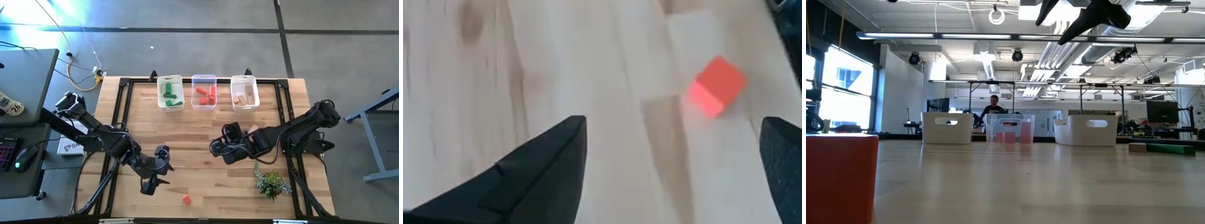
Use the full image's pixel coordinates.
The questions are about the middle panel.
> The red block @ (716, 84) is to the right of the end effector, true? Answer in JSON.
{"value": true}
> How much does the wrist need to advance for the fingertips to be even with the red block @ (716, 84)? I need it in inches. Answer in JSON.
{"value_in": 6.5}
